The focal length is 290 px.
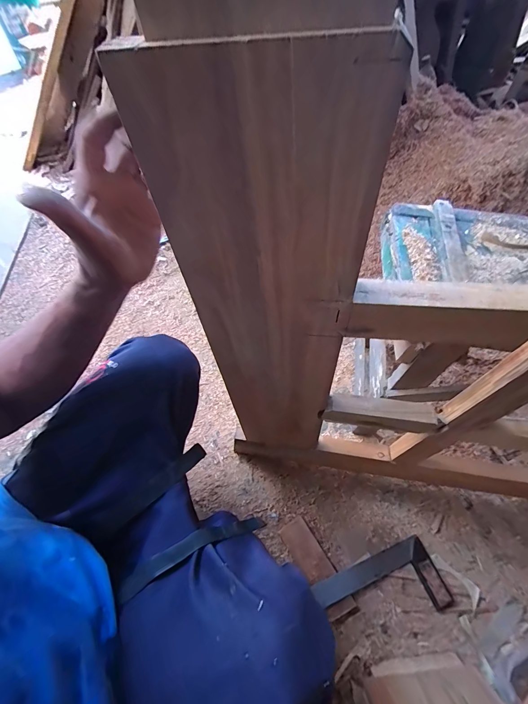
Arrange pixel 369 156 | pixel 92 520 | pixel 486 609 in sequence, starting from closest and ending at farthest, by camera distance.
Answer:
pixel 369 156 < pixel 92 520 < pixel 486 609

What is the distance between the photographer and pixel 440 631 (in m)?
0.57

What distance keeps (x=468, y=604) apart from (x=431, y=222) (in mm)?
750

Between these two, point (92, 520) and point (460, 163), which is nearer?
point (92, 520)

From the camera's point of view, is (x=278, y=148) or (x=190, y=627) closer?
(x=278, y=148)

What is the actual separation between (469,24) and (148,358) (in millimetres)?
2183

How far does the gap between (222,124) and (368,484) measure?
0.76 meters

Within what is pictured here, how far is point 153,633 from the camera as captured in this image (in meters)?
0.30

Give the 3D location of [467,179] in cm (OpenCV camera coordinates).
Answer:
(62.2, -52.7, 89.2)

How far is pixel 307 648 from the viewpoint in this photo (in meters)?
0.26

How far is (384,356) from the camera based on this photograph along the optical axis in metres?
0.58

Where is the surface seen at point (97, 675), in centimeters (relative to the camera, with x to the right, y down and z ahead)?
(-14.8, 28.8, 26.0)

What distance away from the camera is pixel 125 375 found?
1.293 feet

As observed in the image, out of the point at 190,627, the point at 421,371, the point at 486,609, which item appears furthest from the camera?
the point at 486,609

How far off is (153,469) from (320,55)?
0.44m

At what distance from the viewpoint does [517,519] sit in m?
0.68

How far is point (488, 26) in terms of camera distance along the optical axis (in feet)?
4.60

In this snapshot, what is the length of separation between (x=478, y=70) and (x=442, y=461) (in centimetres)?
209.5

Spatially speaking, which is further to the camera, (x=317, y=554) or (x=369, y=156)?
(x=317, y=554)

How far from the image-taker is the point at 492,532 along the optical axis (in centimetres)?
66.9

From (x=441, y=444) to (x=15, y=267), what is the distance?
56.29 inches

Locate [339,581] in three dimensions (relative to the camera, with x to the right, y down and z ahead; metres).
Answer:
(0.149, 0.453, 0.576)

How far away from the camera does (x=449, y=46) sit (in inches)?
54.35
